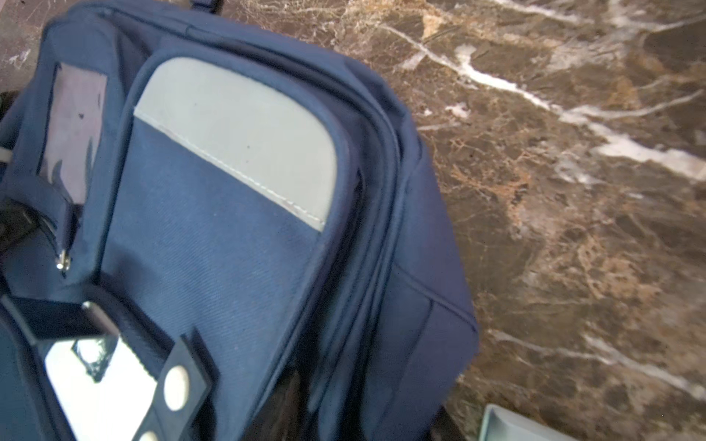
**Question:** As seen in the photo, which lies farther from the camera: the surface at [616, 204] or the surface at [98, 226]?
**Answer:** surface at [98, 226]

**Question:** is the surface at [206, 153] nearer to camera compared to the surface at [528, 59]
**Answer:** Yes.

**Question:** What depth would a depth sensor at the camera report for the surface at [457, 148] (centimeters)? Digits only.
**Answer:** 13.6

**Question:** Where along the depth axis is the surface at [469, 78], counting from the camera (centimeters)? Digits only.
**Answer:** 14.0

